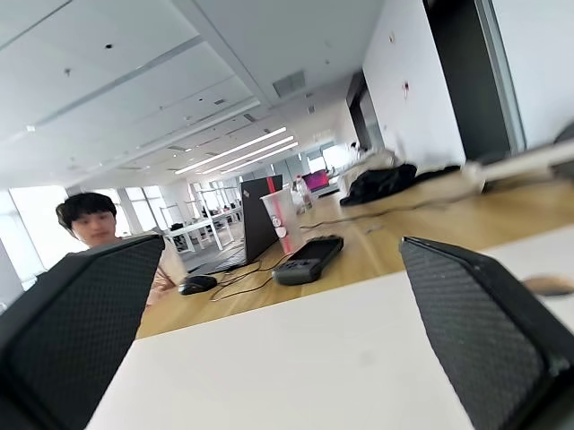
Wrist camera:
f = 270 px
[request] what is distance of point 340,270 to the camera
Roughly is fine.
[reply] 51 cm
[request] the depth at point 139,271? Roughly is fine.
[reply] 8 cm
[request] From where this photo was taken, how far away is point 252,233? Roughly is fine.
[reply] 77 cm
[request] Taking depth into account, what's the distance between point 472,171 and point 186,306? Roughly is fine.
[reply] 74 cm
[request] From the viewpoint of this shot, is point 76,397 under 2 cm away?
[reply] Nope
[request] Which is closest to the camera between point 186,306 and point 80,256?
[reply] Point 80,256
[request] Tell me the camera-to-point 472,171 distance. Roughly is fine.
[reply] 63 cm
